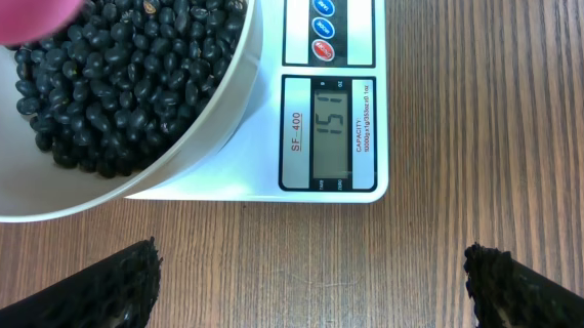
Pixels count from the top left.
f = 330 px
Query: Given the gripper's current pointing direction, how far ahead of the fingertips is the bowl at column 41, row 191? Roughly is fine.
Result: 5 centimetres
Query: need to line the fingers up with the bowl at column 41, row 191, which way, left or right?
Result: left
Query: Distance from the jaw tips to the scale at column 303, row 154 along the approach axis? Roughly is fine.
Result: 10 centimetres
